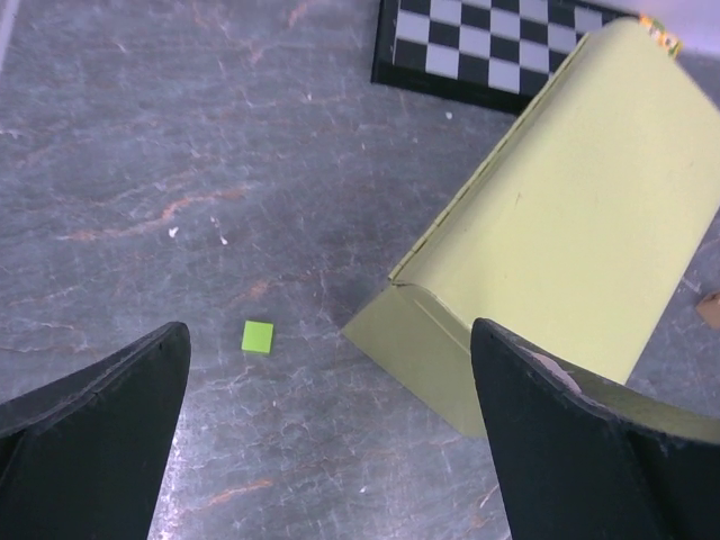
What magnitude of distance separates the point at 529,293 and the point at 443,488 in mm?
235

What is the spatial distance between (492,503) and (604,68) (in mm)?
368

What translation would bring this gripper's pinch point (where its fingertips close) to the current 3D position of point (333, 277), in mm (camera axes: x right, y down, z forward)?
(-16, -12, 320)

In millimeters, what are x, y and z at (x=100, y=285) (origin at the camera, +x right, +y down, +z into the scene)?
(-231, 14, 420)

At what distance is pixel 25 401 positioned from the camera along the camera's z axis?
84 mm

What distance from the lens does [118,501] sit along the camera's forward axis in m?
0.096

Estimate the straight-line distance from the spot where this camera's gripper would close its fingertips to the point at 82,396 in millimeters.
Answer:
75

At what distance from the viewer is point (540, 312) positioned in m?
0.288

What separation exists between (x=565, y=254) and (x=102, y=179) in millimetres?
403

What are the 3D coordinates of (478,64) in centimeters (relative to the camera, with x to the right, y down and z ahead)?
(12.9, -22.4, 53.7)

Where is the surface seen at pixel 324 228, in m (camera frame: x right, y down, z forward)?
(-0.036, -0.040, 0.481)

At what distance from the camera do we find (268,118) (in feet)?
1.648

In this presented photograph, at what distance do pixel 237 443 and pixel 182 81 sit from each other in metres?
0.362

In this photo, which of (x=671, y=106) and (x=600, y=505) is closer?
(x=600, y=505)

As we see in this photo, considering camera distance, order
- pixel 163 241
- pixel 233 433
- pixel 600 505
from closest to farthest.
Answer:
pixel 600 505 → pixel 233 433 → pixel 163 241

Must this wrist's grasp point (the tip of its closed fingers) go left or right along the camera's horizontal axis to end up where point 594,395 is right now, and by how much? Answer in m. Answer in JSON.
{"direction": "right", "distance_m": 0.052}

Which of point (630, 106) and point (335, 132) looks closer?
point (630, 106)

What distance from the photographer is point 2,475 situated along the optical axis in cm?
6.3

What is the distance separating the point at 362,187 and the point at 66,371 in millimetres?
321

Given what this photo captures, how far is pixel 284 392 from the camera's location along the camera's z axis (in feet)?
1.407

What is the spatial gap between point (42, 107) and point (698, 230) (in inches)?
22.37

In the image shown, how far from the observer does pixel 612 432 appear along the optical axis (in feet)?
0.247

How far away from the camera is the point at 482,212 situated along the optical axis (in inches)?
11.55

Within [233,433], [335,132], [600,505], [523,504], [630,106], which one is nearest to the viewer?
[600,505]

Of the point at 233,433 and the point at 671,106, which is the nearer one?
the point at 671,106

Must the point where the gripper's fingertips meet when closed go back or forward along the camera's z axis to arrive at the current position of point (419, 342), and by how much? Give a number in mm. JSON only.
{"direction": "forward", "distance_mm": 188}

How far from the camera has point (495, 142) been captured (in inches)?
21.90
